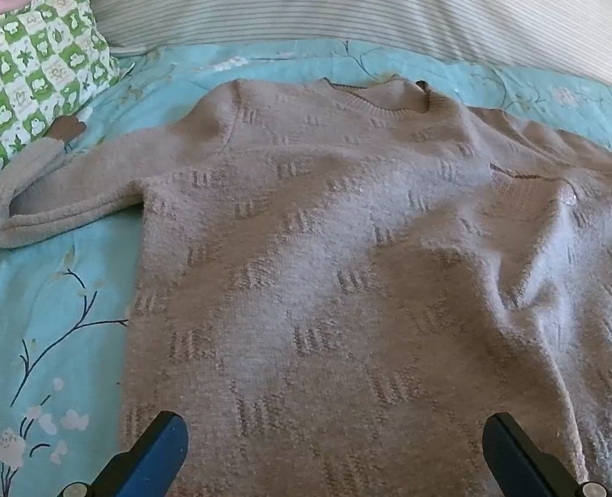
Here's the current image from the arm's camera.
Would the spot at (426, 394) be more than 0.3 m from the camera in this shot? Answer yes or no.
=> No.
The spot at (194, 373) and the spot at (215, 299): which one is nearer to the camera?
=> The spot at (194, 373).
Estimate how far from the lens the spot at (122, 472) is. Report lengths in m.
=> Approx. 0.060 m.
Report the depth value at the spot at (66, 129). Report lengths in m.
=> Approx. 0.389 m.
